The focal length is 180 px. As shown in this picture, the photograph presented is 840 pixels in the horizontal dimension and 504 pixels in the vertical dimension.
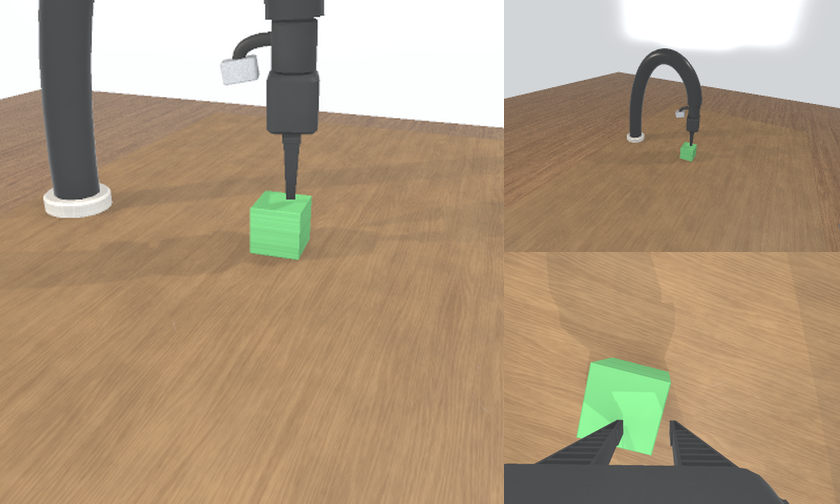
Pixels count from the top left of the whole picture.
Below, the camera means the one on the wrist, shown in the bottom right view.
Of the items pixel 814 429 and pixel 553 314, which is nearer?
pixel 553 314

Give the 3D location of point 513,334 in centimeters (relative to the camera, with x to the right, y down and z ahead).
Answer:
(-15.4, -4.3, 17.1)

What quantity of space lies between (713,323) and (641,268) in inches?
3.29

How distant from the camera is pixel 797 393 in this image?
0.194m

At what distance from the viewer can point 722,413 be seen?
19.4 cm

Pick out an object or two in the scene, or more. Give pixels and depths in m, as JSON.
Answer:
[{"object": "block", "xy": [625, 401], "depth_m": 0.129}]

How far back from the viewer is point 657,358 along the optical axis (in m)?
0.181

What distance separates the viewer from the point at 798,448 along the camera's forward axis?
0.205 metres

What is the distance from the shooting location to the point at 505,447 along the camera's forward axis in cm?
19.0

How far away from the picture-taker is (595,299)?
0.169 m

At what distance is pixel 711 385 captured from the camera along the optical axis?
0.189m

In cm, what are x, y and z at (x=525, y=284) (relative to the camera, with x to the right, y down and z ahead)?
(-13.7, -8.7, 16.4)

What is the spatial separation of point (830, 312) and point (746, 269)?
0.089 meters

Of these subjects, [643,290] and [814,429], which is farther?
[814,429]

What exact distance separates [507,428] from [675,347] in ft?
0.647

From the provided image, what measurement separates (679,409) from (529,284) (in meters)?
0.186

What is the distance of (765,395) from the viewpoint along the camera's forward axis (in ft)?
0.634
